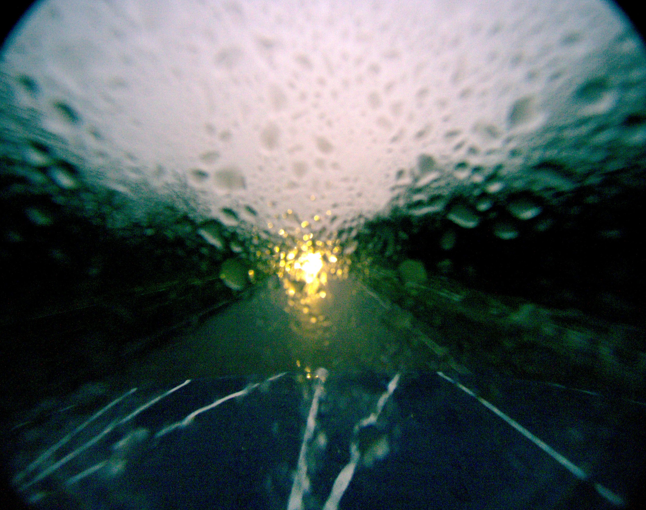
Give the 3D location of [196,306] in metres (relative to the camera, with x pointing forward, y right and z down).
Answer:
(7.16, -4.04, 1.54)

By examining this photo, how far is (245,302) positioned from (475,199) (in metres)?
14.4

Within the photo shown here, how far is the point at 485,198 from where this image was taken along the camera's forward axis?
12.3 m

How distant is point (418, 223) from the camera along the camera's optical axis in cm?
2230

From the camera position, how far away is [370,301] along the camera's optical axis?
118 cm

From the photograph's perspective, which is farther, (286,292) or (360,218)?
(360,218)

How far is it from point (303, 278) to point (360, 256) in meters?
30.0

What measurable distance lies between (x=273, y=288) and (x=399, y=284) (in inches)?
259

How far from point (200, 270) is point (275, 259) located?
123ft

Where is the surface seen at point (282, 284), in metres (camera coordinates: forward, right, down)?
(12.80, -2.35, 1.52)

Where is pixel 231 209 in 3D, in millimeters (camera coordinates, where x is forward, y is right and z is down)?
(38411, -15689, -8073)

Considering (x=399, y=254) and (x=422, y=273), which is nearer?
(x=422, y=273)

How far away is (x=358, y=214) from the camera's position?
4485 centimetres

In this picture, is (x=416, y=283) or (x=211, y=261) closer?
(x=416, y=283)

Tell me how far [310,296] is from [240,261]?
1028 inches

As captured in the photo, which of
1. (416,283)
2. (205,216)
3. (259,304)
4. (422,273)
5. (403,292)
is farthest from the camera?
(205,216)

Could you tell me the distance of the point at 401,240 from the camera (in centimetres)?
2648

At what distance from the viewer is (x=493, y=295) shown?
10.1 m

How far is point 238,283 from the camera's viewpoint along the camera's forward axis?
12010 mm

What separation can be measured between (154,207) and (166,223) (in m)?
3.06

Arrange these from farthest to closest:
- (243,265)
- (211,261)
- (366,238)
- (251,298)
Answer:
(366,238) > (243,265) > (211,261) > (251,298)

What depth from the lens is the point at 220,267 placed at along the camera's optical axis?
25865 mm

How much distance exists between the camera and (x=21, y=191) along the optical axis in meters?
8.59
